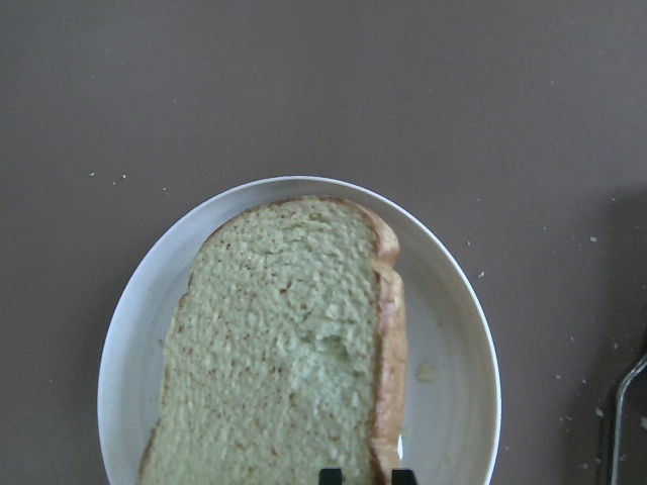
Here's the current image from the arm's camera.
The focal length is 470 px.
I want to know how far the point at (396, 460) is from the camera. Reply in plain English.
The camera is separated from the point at (396, 460) by 14.9 cm.
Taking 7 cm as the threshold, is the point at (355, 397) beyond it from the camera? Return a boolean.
true
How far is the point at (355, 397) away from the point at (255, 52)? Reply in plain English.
In the real scene, the point at (355, 397) and the point at (255, 52) are separated by 23.3 cm, point to point.
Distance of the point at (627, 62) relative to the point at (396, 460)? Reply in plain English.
The point at (396, 460) and the point at (627, 62) are 21.1 cm apart.
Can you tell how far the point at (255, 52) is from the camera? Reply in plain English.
From the viewpoint of this photo, the point at (255, 52) is 30.0 cm away.
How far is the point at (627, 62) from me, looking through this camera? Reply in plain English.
The point at (627, 62) sits 22.3 cm from the camera.
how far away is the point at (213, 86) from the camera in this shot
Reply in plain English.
The depth of the point at (213, 86) is 30.5 cm.
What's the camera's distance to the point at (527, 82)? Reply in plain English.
From the lens, the point at (527, 82) is about 23.7 cm away.
